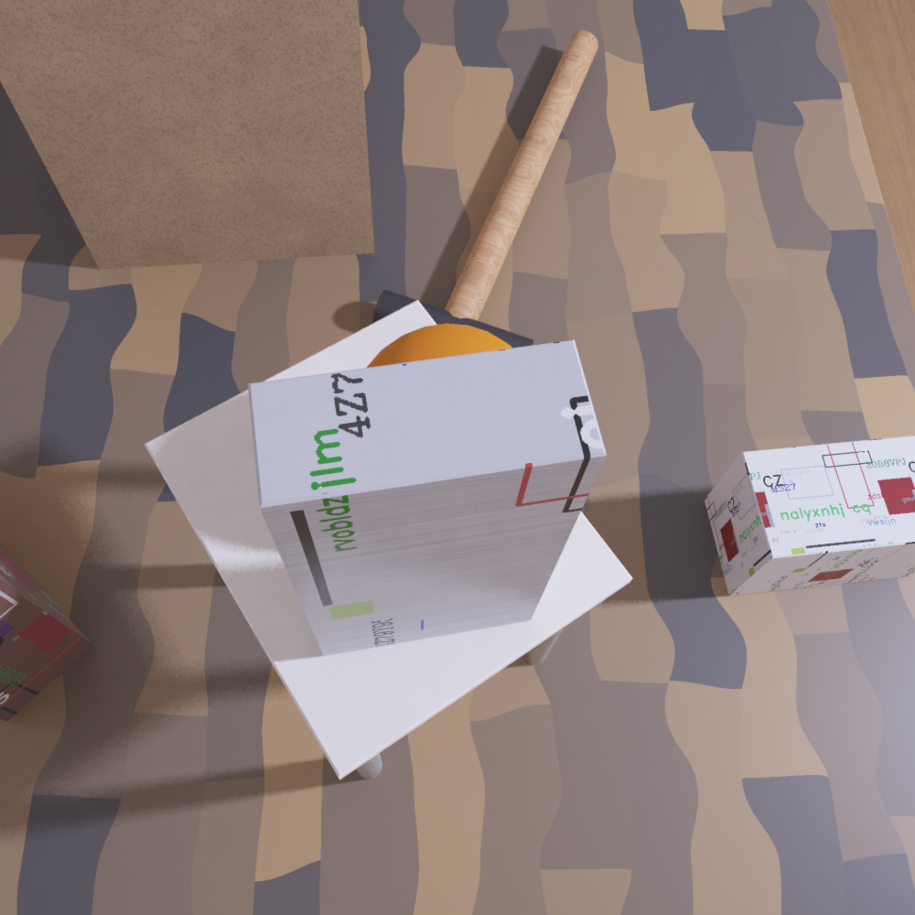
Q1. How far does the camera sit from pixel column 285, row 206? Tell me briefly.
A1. About 60.5 centimetres from the camera.

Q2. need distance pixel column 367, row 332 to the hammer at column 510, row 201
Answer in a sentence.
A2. I get 27.4 centimetres.

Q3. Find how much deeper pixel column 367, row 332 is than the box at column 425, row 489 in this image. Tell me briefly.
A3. 20.6 centimetres more distance.

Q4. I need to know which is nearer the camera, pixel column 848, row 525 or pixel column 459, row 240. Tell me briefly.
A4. Looks like pixel column 848, row 525.

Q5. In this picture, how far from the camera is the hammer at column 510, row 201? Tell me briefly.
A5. Somewhere near 65.5 centimetres.

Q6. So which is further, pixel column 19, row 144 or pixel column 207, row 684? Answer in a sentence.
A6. I think pixel column 19, row 144.

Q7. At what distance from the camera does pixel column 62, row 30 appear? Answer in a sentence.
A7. Its depth is about 46.6 centimetres.

